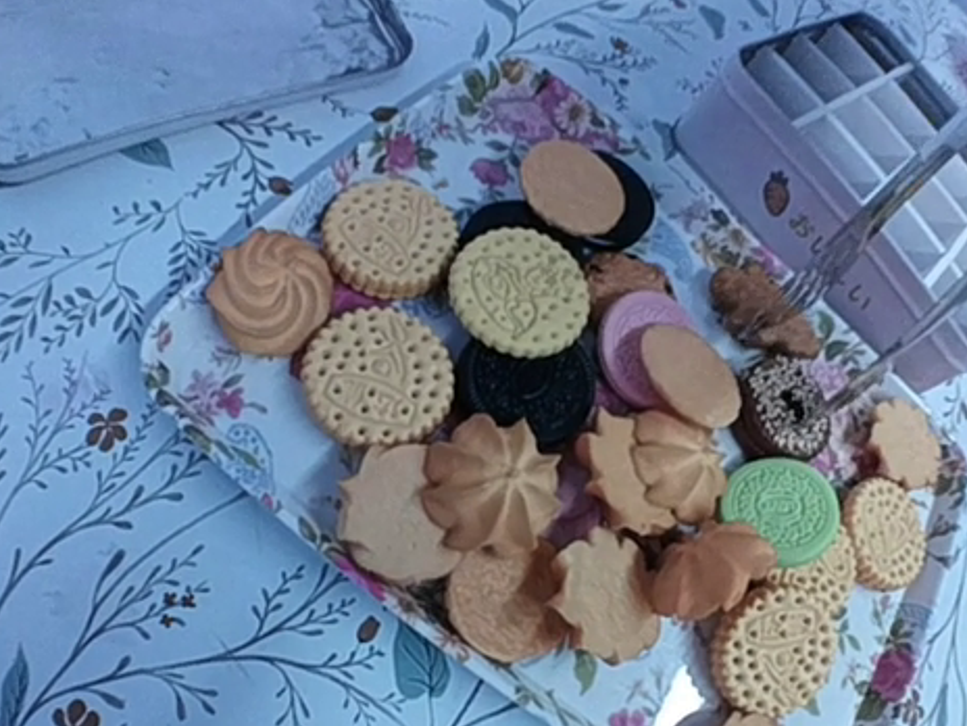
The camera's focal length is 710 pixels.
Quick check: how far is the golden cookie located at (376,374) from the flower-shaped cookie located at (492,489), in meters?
0.052

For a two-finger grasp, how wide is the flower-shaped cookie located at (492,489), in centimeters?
3.8

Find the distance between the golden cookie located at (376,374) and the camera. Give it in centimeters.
21.2

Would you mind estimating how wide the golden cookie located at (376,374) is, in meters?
0.046

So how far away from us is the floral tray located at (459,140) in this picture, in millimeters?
266

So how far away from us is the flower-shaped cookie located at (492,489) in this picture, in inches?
7.8

